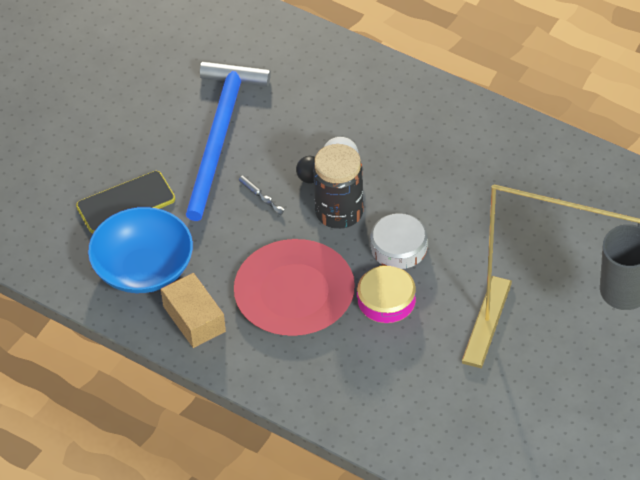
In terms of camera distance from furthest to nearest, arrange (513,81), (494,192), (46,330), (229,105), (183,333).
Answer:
(513,81) → (46,330) → (229,105) → (183,333) → (494,192)

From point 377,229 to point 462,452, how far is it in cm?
39.2

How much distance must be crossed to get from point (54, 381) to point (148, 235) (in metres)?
0.896

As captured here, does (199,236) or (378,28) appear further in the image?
(378,28)

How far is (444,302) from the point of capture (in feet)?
10.659

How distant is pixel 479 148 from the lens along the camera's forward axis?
3.431 m

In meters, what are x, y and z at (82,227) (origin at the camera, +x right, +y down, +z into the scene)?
(-0.362, -0.019, 3.357)

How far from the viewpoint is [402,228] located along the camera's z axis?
3293 millimetres

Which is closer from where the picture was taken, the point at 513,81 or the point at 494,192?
the point at 494,192

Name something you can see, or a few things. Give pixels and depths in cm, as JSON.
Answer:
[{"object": "hammer", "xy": [220, 125], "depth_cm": 344.3}, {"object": "plate", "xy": [294, 287], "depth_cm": 326.9}]

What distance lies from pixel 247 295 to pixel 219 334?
0.247ft

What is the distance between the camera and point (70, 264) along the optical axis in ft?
10.872

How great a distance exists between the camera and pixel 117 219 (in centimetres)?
331.7

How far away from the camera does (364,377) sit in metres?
3.170

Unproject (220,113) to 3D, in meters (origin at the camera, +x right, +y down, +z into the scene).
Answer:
(-0.156, -0.199, 3.458)

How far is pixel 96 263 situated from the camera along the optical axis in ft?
10.752

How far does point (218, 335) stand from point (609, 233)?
24.61 inches

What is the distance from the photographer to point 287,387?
316.4 cm
